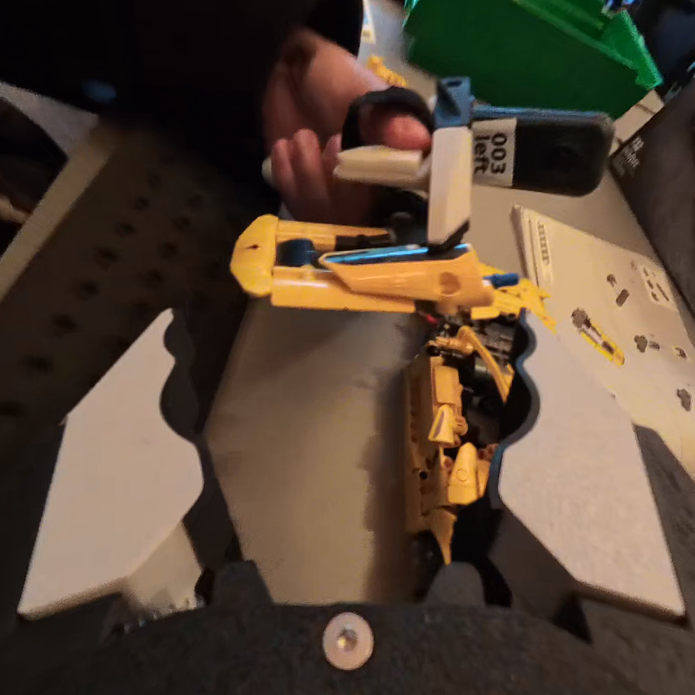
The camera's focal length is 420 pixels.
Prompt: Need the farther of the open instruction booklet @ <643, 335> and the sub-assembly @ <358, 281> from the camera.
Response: the open instruction booklet

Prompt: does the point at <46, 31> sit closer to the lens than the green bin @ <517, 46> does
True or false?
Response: true

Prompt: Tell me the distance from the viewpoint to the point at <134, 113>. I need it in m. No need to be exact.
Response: 0.29 meters

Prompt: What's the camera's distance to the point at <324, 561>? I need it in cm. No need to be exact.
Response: 21 centimeters

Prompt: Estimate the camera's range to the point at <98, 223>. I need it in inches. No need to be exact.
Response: 9 inches

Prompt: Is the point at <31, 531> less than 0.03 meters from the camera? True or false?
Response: false

